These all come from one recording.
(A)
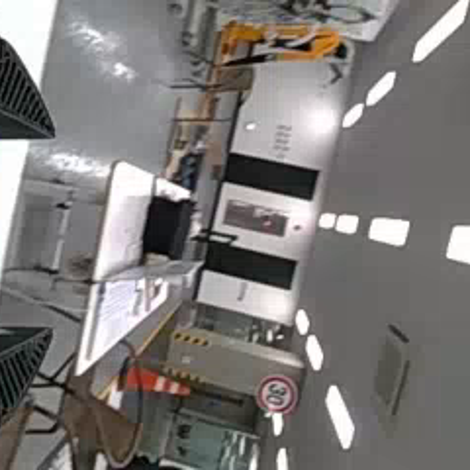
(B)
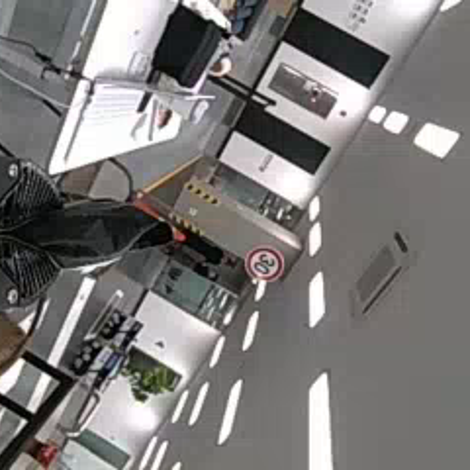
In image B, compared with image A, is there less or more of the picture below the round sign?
more

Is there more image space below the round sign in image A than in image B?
no

